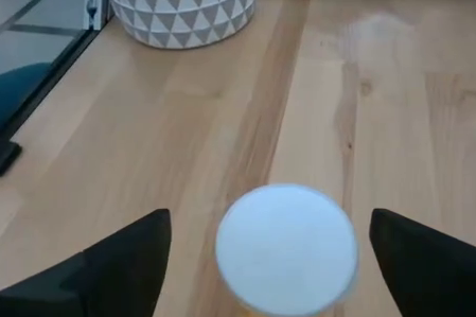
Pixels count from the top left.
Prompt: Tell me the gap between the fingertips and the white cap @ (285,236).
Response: 0.7 centimetres.

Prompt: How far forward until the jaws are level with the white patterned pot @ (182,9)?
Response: 18.3 centimetres.

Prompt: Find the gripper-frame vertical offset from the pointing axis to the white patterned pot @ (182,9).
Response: 7.4 centimetres up.

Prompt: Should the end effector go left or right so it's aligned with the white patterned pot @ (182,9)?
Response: Left.

